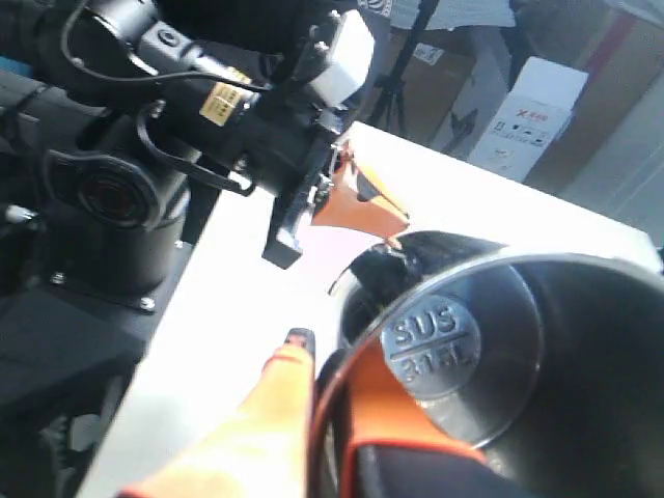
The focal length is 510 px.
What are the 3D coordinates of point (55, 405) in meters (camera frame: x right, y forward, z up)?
(-0.210, 0.394, -0.135)

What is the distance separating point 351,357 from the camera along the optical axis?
0.09m

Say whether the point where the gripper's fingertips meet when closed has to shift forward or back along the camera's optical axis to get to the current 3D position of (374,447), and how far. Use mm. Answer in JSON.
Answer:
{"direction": "back", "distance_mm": 50}

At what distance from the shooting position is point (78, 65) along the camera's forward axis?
293 millimetres

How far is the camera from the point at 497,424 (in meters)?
0.15

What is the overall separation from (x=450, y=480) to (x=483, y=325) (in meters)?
0.09

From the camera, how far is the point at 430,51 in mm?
1850

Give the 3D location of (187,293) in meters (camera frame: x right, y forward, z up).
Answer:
(-0.134, 0.481, -0.061)

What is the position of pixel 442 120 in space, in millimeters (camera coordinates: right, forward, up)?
(447, 2046, 427)

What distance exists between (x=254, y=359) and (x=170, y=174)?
190 mm

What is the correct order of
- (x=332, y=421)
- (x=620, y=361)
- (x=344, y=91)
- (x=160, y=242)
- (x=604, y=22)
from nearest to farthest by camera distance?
(x=332, y=421) → (x=620, y=361) → (x=344, y=91) → (x=160, y=242) → (x=604, y=22)

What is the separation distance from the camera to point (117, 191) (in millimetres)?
339

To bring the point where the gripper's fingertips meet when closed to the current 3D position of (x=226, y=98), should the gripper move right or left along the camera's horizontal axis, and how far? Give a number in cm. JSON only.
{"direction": "left", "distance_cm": 6.3}

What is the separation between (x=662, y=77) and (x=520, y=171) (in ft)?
1.64

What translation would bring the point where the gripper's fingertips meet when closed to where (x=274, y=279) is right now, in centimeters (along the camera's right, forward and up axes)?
(-5.8, 41.1, -2.2)

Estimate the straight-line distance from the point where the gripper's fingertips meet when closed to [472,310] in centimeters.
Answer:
5.1

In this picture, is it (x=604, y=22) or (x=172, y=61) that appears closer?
(x=172, y=61)

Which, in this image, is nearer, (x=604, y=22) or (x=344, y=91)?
(x=344, y=91)

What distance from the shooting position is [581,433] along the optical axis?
0.446ft

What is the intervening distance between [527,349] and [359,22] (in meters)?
0.23

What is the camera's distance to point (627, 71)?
1.62 m

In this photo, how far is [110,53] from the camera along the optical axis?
0.974ft

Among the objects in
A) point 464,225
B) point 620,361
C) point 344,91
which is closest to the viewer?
point 620,361

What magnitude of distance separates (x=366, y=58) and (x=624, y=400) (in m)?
0.23

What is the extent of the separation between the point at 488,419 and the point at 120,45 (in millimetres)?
271

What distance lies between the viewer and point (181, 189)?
38.1 centimetres

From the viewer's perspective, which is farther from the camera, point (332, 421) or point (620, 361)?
point (620, 361)
